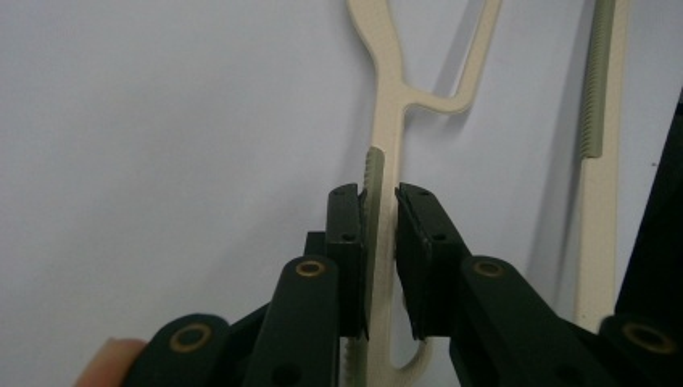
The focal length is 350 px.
**Question:** Tell me if point x=282, y=147 is nearer to the camera than 10 cm.
A. Yes B. No
**Answer:** B

**Question:** what is distance between point x=258, y=26 and point x=477, y=191
A. 11.5 cm B. 2.5 cm C. 5.4 cm
**Answer:** A

**Question:** Pick the farther one: point x=258, y=26 or point x=240, y=315.
A. point x=258, y=26 B. point x=240, y=315
**Answer:** A

**Question:** Of point x=535, y=207 and point x=569, y=36, which lies nearer to the camera?
A. point x=535, y=207 B. point x=569, y=36
**Answer:** A

**Question:** What's the camera's distance to point x=190, y=92?
A. 8.6 cm B. 38.6 cm C. 14.1 cm D. 23.3 cm
**Answer:** C

**Question:** Kindly provide the distance between point x=569, y=36 and point x=240, y=315.
A. 39.2 cm B. 8.3 cm C. 3.8 cm D. 18.1 cm
**Answer:** D

**Question:** Now find how far point x=190, y=92 is from point x=282, y=147.
A. 4.5 cm B. 1.8 cm C. 2.8 cm D. 7.2 cm
**Answer:** A

